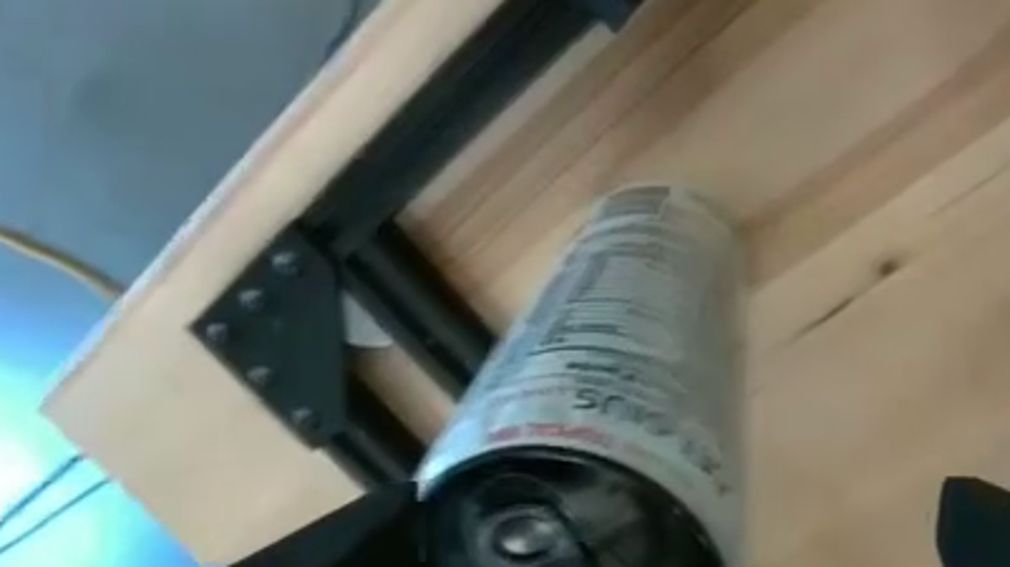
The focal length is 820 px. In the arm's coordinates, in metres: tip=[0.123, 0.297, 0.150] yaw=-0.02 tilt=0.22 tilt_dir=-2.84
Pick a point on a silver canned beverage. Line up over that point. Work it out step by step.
Silver canned beverage: pixel (583, 467)
Spot straight below the gripper: (694, 494)
Error right in the image ≈ -0.016 m
Error up in the image ≈ 0.005 m
Image right, in the arm's axes = (cos(yaw), sin(yaw)) = (cos(-0.02), sin(-0.02)) = (1.000, -0.020)
Image up, in the arm's axes = (-sin(yaw), cos(yaw)) = (0.020, 1.000)
Move = error right × image right + error up × image up = -0.016 × (1.000, -0.020) + 0.005 × (0.020, 1.000) = (-0.016, 0.005) m
Target = tip + move = (0.123, 0.297) + (-0.016, 0.005) = (0.107, 0.302) m
Length of the move = √((-0.016)² + 0.005²) = 0.017 m
Lined up before the move (within 0.02 m)? 0.017 < 0.02, so yes
